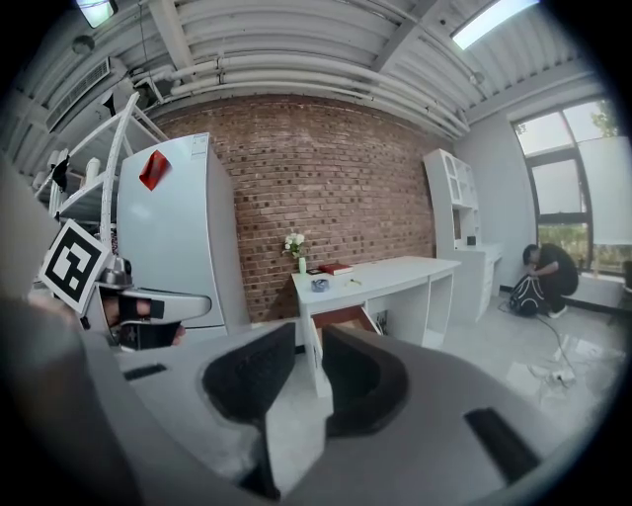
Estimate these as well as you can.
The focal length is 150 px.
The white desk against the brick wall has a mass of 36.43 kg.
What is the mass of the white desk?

The white desk has a mass of 36.43 kg.

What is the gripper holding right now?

Nothing

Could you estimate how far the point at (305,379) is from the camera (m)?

approx. 0.920 m

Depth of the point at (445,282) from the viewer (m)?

approx. 0.930 m

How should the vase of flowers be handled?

Grip it gently and keep it upright

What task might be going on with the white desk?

Possibly opening or closing its drawer

